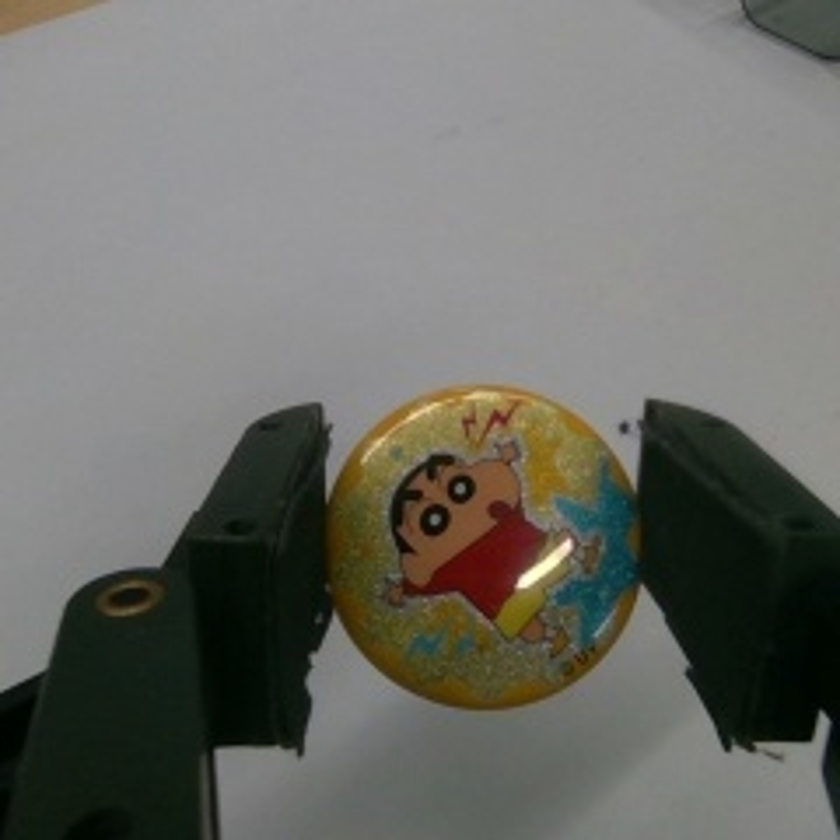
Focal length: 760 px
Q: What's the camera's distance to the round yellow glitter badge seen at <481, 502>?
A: approximately 9 cm
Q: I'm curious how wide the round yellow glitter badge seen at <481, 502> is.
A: approximately 4 cm
